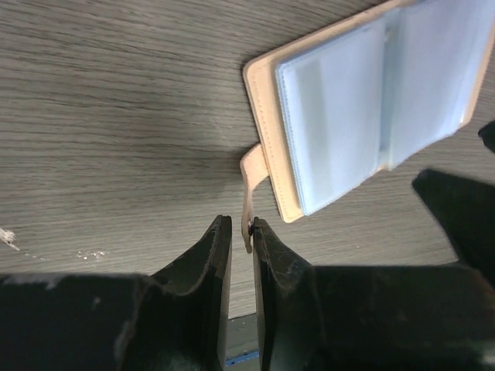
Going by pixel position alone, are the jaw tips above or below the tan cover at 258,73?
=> Below.
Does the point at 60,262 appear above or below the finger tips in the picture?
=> Below.
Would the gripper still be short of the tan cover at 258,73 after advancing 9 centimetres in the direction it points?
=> No.
